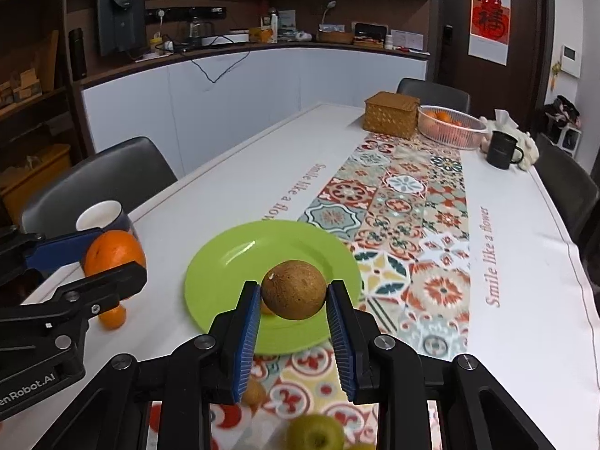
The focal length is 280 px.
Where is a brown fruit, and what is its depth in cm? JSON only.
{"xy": [293, 289], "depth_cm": 11.0}
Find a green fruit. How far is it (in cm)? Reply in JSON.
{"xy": [316, 438], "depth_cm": 16.7}
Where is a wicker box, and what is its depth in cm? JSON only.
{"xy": [390, 112], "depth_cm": 78.6}
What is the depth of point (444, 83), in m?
1.84
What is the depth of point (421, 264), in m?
0.38
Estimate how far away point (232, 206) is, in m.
0.50
